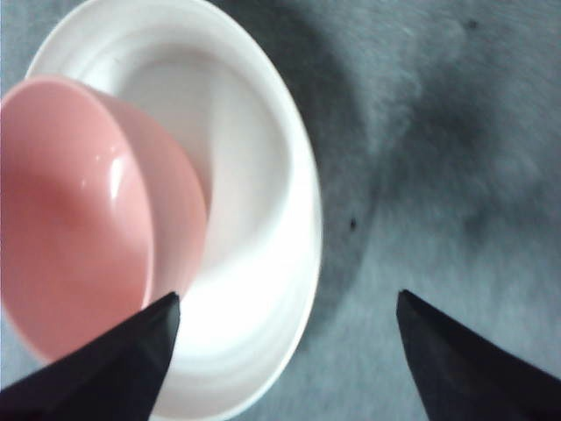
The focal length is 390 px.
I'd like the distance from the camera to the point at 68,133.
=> Approximately 19.3 cm.
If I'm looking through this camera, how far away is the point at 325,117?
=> Approximately 16.0 cm.
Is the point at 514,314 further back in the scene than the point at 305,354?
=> No.
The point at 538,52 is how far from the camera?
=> Approximately 12.6 cm.
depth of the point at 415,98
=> Approximately 14.4 cm.
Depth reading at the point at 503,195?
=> Approximately 13.4 cm.
